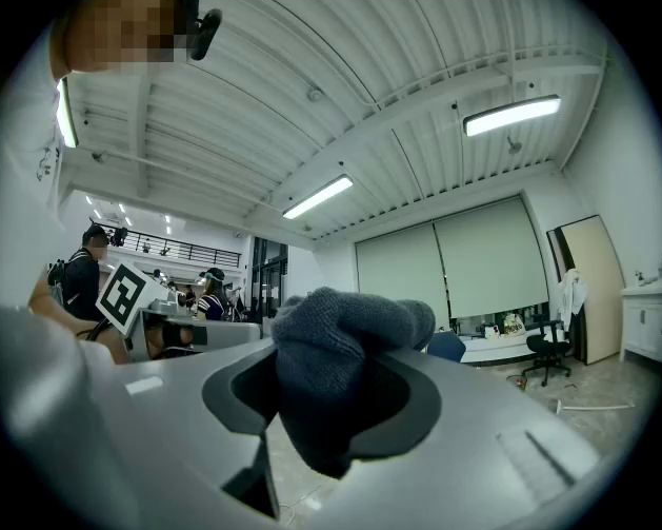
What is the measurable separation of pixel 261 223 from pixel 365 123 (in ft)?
8.835

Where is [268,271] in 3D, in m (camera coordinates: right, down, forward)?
(-2.693, 0.281, 6.636)

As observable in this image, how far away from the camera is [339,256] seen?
3899mm

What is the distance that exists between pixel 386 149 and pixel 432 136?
22.86 inches

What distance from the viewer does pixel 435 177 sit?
2087 millimetres

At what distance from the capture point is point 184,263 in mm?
6003

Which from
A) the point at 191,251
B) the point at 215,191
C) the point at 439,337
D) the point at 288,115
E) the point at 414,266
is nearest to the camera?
the point at 288,115

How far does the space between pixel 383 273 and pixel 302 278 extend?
2.379m

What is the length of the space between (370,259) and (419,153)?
2.351m

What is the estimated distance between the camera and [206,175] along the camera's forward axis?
1737 mm

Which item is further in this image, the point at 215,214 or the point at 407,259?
the point at 407,259

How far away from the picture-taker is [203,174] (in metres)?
1.704

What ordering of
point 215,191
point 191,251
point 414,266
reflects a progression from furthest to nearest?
point 191,251 > point 414,266 > point 215,191

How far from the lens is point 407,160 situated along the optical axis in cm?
181.3

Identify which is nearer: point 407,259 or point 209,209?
point 209,209

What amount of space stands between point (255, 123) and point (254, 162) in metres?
0.557

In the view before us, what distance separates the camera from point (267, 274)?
6.633 meters

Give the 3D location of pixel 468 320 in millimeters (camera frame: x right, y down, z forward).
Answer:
(2409, 987, 2211)

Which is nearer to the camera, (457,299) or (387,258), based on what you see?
(457,299)

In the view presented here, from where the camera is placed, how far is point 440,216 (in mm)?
2636

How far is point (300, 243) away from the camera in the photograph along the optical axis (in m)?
4.043

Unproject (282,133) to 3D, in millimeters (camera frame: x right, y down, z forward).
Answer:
(-520, -1421, 1380)

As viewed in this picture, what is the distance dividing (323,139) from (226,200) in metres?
1.945
